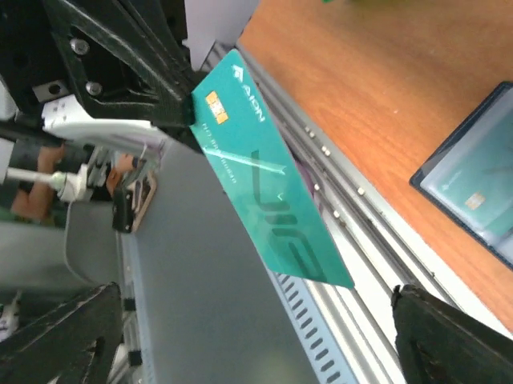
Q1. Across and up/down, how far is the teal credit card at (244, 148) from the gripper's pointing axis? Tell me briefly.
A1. You'd move 4 mm left and 37 mm up.

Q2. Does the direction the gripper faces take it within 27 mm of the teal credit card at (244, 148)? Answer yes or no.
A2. no

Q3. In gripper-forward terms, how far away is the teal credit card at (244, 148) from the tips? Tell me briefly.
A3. Around 33 mm to go.

